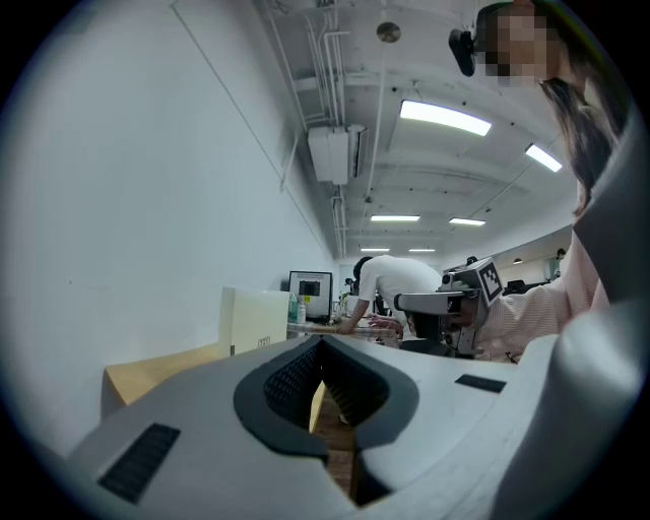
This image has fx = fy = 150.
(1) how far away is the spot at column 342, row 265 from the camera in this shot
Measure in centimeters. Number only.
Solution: 529.7
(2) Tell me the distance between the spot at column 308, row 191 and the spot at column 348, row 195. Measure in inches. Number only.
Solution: 68.8
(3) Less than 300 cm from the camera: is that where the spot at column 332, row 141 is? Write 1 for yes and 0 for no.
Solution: 1
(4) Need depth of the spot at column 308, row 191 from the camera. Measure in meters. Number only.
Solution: 2.332
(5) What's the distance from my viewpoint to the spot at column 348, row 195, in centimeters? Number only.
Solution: 373.0
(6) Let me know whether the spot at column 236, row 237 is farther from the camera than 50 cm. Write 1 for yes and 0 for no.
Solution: 1
